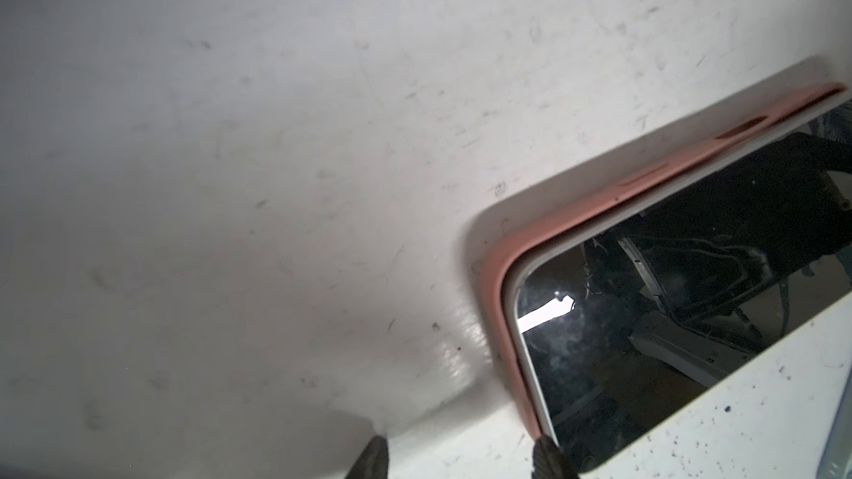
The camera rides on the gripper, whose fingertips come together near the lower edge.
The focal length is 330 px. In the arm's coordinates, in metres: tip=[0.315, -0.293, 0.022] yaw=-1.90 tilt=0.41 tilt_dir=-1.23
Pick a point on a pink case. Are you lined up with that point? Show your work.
Pink case: at (499, 264)
Spot straight below the gripper: (446, 430)
Offset right in the image ≈ 0.012 m
Offset up in the image ≈ 0.052 m
Image right, in the arm's axes = (cos(yaw), sin(yaw)) = (cos(-1.90), sin(-1.90)) = (-0.323, -0.946)
Image up, in the arm's axes = (-sin(yaw), cos(yaw)) = (0.946, -0.323)
Move = offset right × image right + offset up × image up = 0.012 × (-0.323, -0.946) + 0.052 × (0.946, -0.323) = (0.045, -0.028) m
New position = tip + move = (0.315, -0.293) + (0.045, -0.028) = (0.360, -0.321) m
Distance to move = √(0.045² + (-0.028)²) = 0.053 m
Lined up (within 0.02 m)? 0.053 ≥ 0.02, so no
